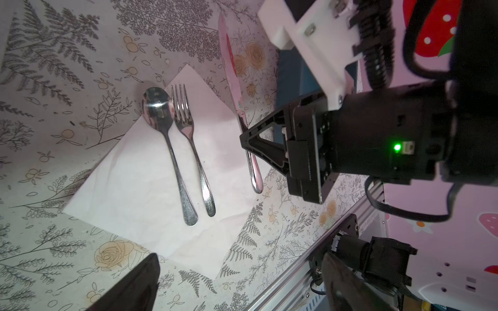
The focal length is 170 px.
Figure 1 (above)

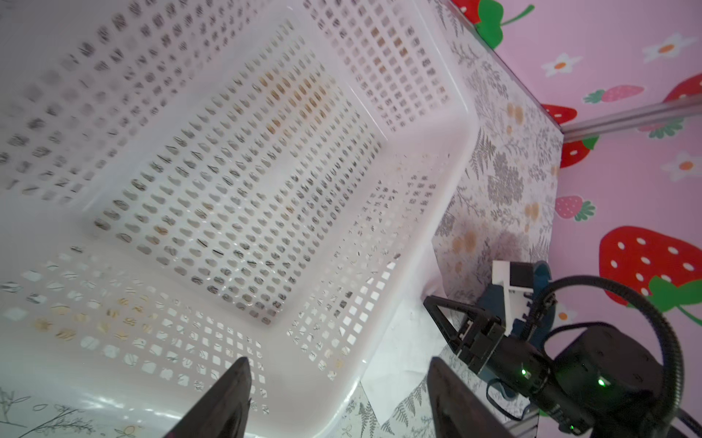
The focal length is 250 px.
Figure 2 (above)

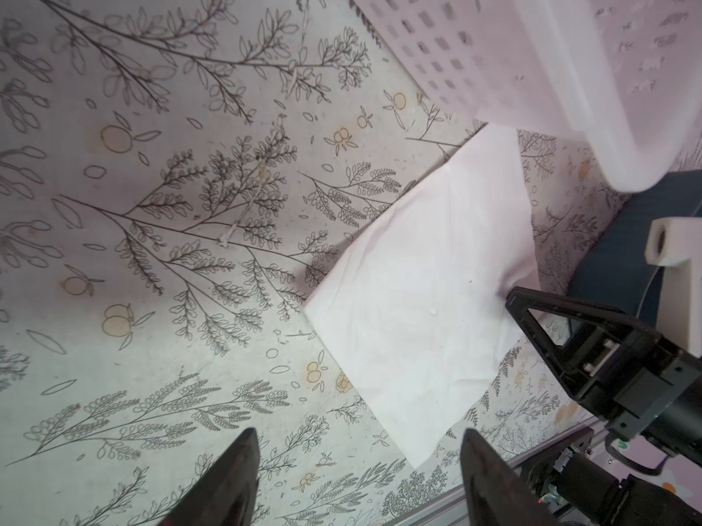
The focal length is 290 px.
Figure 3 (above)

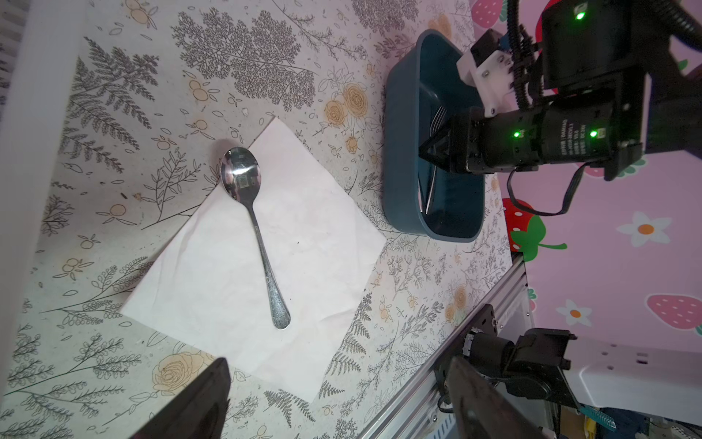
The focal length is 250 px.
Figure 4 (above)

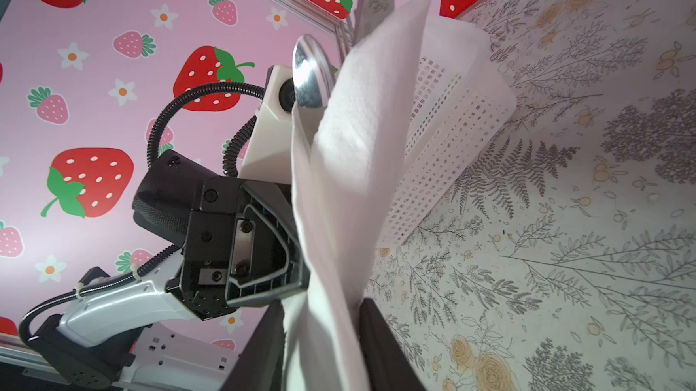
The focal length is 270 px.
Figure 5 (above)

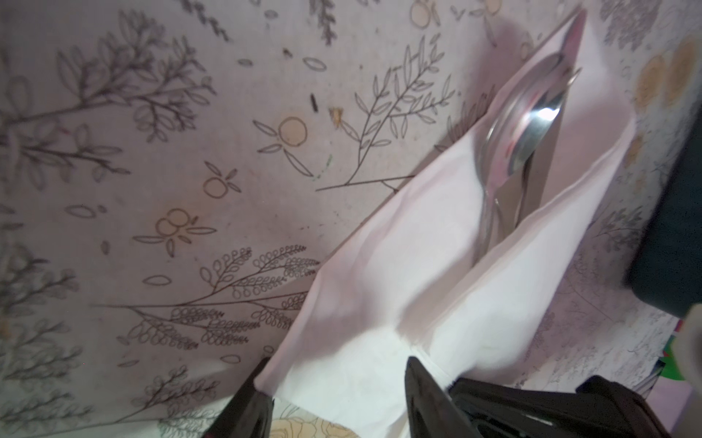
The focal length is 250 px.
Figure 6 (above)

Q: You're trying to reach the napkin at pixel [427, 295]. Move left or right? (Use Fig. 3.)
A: Right.
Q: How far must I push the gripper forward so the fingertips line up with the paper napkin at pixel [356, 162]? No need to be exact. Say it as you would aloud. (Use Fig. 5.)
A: Two centimetres.
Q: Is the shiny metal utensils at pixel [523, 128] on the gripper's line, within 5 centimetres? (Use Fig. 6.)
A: No.
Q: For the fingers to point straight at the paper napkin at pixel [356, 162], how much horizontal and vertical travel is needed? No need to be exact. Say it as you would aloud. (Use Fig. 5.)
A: One centimetre right, then five centimetres up.
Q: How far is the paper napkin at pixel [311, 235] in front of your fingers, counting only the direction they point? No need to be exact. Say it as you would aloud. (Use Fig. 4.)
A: Eighteen centimetres.
